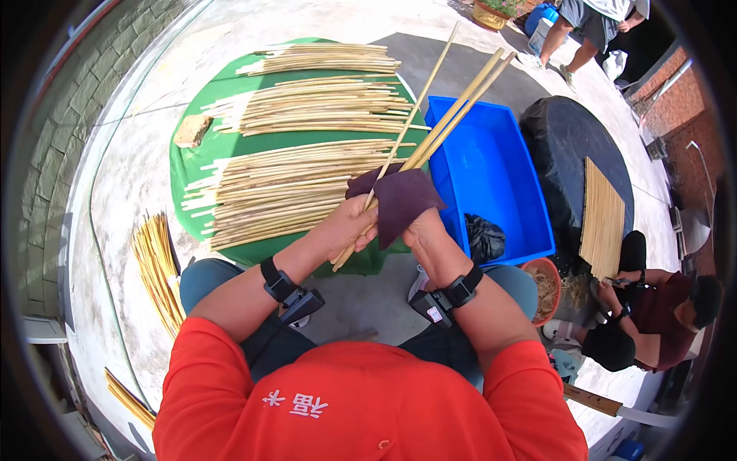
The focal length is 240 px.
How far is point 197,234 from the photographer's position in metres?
0.527

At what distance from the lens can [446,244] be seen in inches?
12.06

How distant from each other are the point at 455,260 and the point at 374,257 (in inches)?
16.85

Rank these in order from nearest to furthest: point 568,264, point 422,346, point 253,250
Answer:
point 422,346 → point 253,250 → point 568,264

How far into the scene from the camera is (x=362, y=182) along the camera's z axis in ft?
1.170

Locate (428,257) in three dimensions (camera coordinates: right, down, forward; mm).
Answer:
(80, 41, 316)

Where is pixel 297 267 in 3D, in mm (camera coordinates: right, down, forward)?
(-97, 53, 302)

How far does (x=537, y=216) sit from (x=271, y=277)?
0.879 m

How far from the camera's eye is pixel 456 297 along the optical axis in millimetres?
294

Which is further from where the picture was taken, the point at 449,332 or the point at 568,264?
the point at 568,264

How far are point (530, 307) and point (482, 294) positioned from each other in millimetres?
133

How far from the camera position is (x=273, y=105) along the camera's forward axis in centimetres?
61.1

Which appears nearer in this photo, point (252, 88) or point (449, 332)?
point (449, 332)

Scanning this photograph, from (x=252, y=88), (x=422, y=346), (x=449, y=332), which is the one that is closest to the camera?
(x=449, y=332)

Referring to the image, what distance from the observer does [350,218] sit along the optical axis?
32.7 cm

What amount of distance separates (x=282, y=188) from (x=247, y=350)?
1.277ft

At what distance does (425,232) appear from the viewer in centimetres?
30.8

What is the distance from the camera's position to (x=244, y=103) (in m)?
0.602

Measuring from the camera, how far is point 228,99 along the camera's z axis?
621 mm

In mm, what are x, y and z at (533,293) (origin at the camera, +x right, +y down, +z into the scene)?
(282, 114, 324)

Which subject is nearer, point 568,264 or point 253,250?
point 253,250

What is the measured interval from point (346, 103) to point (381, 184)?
462 mm

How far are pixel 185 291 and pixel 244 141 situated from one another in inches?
18.95
